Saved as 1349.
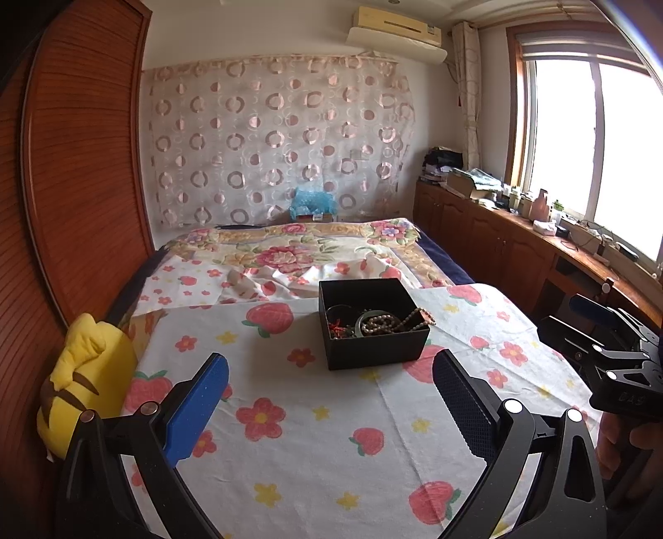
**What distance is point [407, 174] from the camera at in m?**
The depth is 2.11 meters.

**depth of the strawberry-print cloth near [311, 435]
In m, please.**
I'd say 0.23 meters.

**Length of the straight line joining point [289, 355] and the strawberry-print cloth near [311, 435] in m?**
Looks like 0.12 meters.

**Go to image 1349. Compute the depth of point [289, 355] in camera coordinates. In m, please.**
It's roughly 0.33 meters from the lens.

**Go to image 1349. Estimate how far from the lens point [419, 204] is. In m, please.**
It's 2.19 meters away.

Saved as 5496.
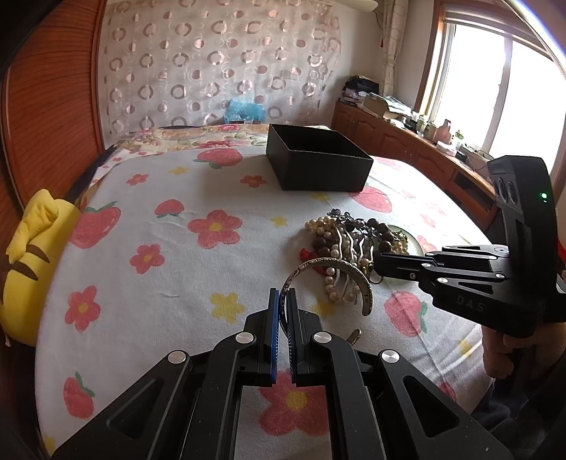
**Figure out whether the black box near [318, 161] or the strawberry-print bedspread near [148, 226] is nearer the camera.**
The strawberry-print bedspread, I think.

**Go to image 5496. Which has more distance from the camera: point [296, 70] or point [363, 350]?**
The farther one is point [296, 70].

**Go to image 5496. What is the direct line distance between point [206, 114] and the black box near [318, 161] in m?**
About 1.96 meters.

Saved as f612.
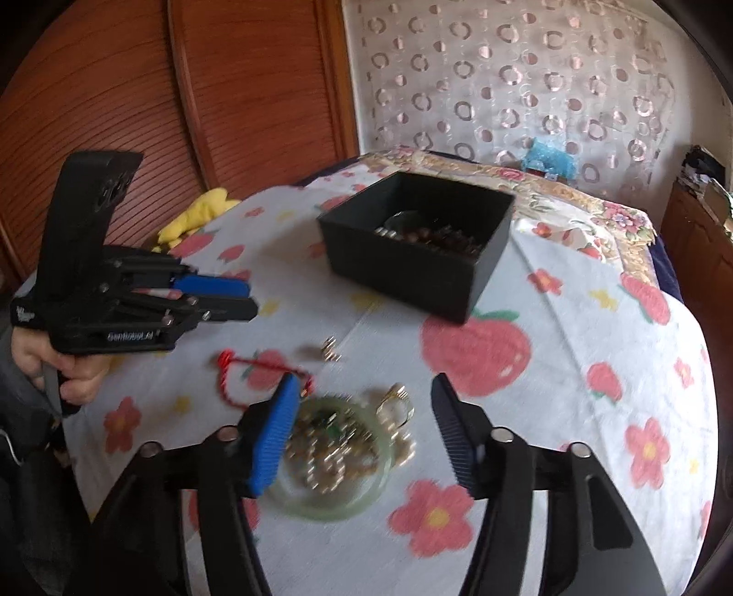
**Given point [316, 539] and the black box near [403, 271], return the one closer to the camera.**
point [316, 539]

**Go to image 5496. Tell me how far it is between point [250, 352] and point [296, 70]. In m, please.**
Roughly 2.27 meters in a straight line.

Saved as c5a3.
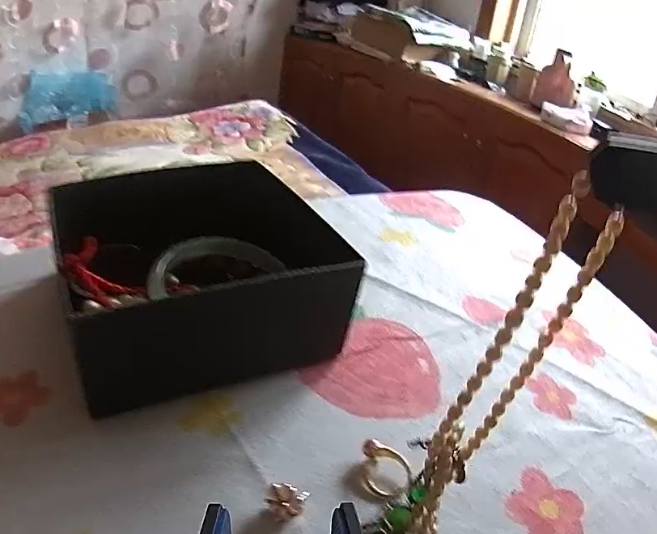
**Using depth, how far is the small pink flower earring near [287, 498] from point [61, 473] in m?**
It's about 0.09 meters.

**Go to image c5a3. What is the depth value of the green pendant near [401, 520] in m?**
Roughly 0.16 meters.

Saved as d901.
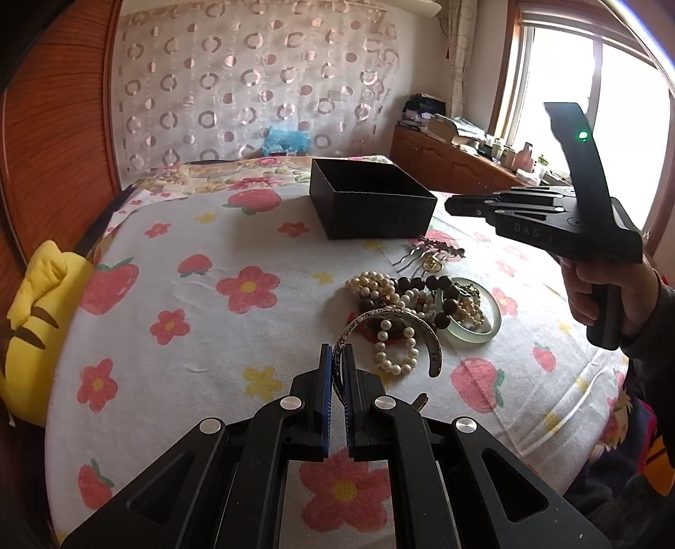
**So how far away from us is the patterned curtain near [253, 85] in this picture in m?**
Around 1.42 meters.

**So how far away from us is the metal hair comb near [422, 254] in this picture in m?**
Maybe 0.28 meters.

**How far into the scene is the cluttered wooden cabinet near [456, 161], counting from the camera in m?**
Roughly 1.48 meters.

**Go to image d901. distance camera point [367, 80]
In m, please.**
Close to 1.60 meters.

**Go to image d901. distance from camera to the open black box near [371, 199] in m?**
Approximately 0.25 meters.

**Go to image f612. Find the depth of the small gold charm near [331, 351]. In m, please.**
Roughly 0.19 meters.

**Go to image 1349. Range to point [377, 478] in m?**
0.19 meters or so.

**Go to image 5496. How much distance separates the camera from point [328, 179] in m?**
Around 0.28 meters.

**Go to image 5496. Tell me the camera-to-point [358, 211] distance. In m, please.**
Somewhere near 0.27 meters.

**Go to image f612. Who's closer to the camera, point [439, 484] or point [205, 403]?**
Point [439, 484] is closer to the camera.

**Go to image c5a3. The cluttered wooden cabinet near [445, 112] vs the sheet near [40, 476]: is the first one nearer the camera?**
no

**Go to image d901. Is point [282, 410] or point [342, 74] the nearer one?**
Looks like point [282, 410].

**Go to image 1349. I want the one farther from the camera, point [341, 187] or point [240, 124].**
The farther one is point [341, 187].

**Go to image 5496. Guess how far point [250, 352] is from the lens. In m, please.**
It's 0.07 meters away.

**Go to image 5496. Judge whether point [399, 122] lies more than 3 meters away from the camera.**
no

